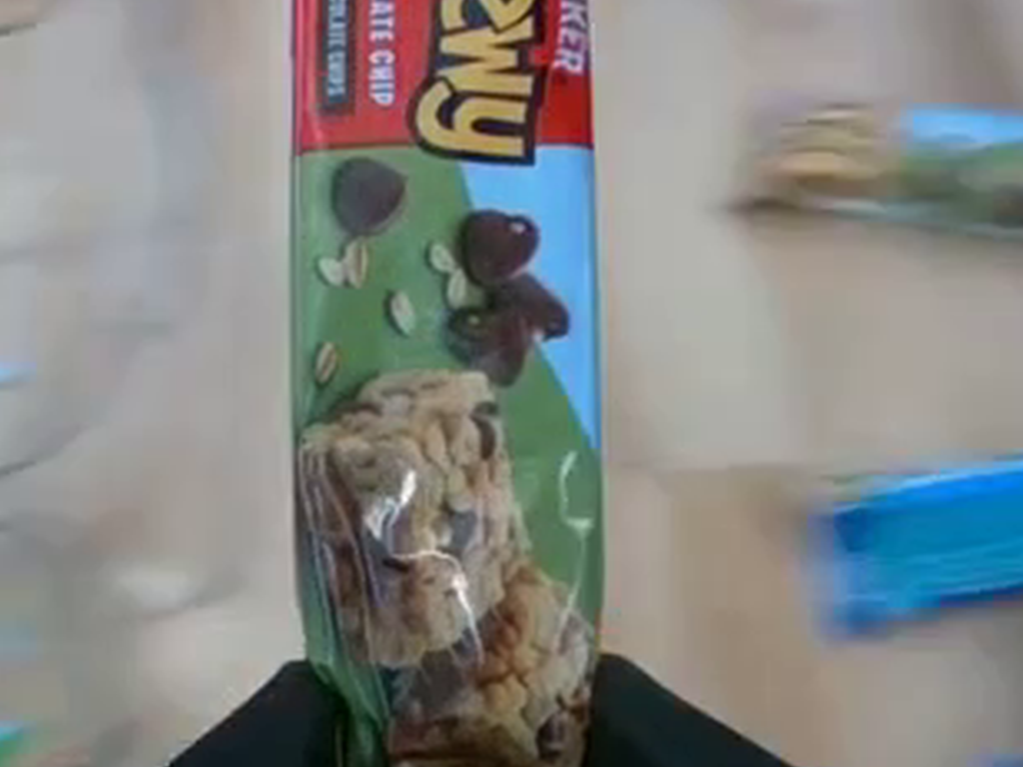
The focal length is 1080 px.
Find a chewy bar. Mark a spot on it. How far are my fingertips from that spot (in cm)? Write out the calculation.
Where the fingertips would meet: at (462, 714), depth ≈ 11.0 cm
Chewy bar: at (440, 204), depth ≈ 10.1 cm
Forward = object depth − fingertip depth = 10.1 − 11.0 = -0.9 cm
Right of the fingertips ≈ -0.3 cm
Down from the fingertips ≈ -4.9 cm
Total distance = √(forward² + right² + down²) = √((-0.9)² + (-0.3)² + (-4.9)²) = 5.0 cm
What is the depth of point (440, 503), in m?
0.096
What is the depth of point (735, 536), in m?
0.281
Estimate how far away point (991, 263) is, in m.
0.294
